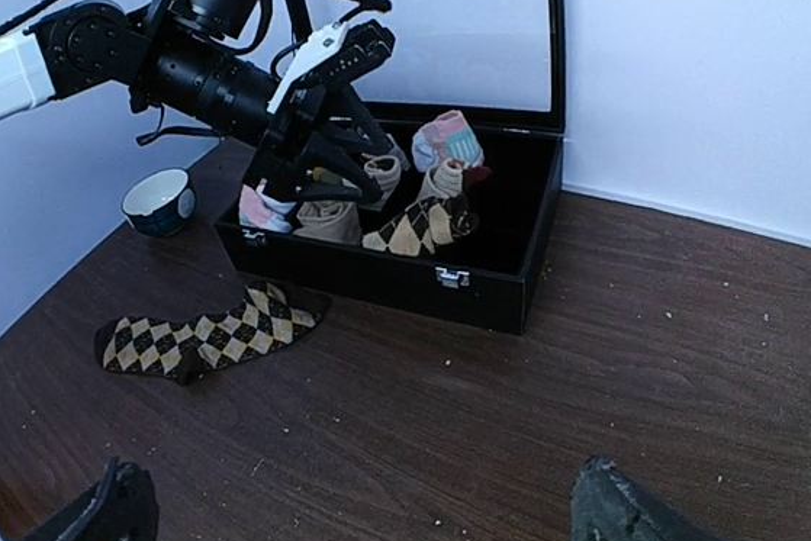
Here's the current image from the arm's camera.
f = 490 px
Is the black case at pixel (478, 280) less than 20 cm from where the fingers end?
[a] No [b] Yes
a
How much space is there between your fingertips and the sock fabric at pixel (274, 316)?
[a] 29.2 cm [b] 59.5 cm [c] 84.9 cm [d] 41.6 cm
d
